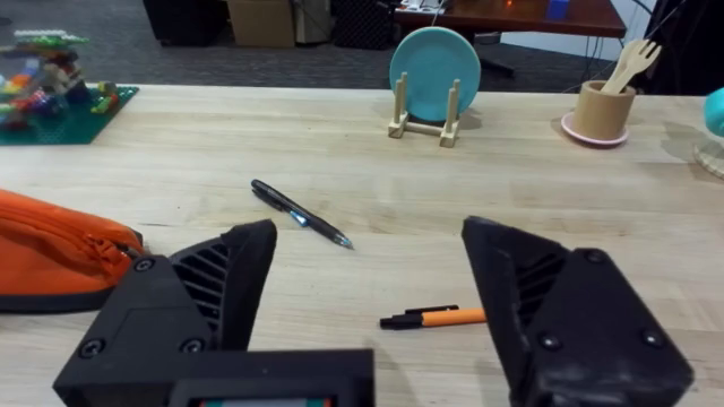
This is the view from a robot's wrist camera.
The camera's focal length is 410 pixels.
pixel 593,49 vs pixel 92,17, which is further away
Answer:
pixel 92,17
Tell me which of pixel 85,25 and pixel 188,190 sits nearer to the lens.
Answer:
pixel 188,190
I'm trying to figure out how much farther back pixel 543,55 is than pixel 548,148. Any idea in metres?
Answer:
~2.41 metres
